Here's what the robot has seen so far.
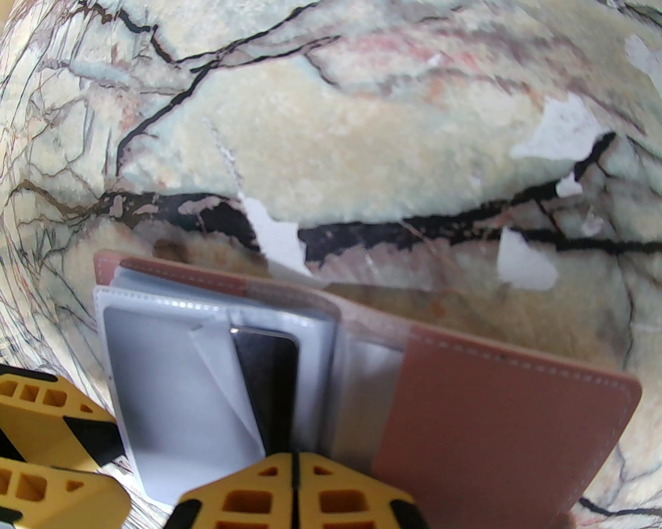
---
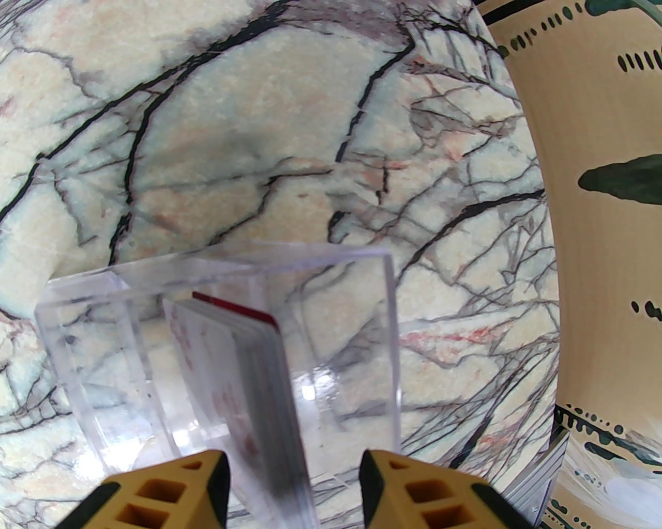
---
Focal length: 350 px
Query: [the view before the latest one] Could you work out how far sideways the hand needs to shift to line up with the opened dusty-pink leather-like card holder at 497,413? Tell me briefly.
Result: Looks like 38 mm to the right.
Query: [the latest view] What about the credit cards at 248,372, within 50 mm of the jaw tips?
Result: yes
